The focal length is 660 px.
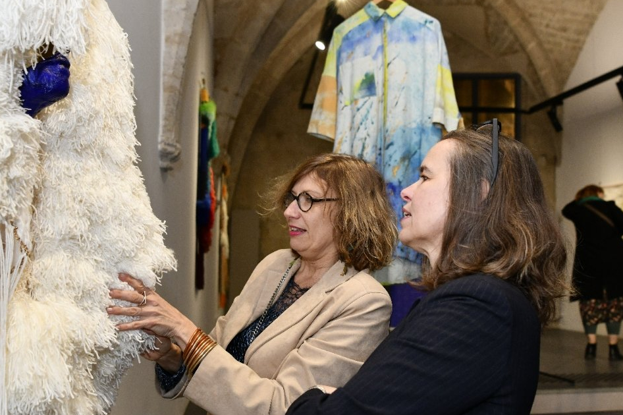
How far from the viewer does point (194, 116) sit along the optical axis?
4051 millimetres

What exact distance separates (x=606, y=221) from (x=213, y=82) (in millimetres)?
4277

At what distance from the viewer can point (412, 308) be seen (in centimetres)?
121

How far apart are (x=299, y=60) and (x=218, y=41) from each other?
5937 mm

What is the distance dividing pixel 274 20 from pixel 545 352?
190 inches

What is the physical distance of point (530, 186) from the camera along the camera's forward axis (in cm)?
127

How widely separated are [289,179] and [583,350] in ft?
23.6

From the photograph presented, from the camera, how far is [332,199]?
171 centimetres

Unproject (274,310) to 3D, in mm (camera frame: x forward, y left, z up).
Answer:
(1748, 94, -272)

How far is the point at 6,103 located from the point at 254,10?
6.02 meters

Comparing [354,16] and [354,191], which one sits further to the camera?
[354,16]

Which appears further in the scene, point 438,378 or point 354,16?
point 354,16

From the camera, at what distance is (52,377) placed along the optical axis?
34.0 inches

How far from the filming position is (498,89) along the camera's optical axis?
978 cm

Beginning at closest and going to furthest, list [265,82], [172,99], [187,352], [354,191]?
1. [187,352]
2. [354,191]
3. [172,99]
4. [265,82]

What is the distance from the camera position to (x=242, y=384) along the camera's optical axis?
1363 millimetres

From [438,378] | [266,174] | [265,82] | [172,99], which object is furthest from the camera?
[266,174]

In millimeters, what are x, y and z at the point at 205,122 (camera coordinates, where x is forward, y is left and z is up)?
(4466, 689, 559)

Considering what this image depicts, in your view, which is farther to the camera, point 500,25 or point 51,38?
point 500,25

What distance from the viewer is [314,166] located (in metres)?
1.77

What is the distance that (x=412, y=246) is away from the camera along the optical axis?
1369 millimetres

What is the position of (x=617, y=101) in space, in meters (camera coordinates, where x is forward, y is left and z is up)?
(9.54, -4.50, 1.56)

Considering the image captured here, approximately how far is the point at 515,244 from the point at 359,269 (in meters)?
0.53
